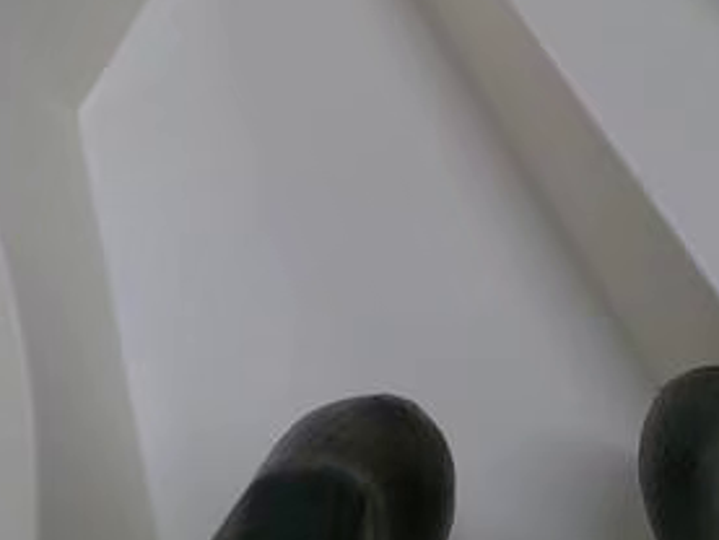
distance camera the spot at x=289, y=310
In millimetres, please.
139 mm

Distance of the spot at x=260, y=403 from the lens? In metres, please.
0.130 m

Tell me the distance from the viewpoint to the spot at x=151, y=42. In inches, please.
7.1 in

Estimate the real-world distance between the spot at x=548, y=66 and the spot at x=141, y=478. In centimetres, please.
7.4 cm

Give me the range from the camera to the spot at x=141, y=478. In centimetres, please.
12.6 cm

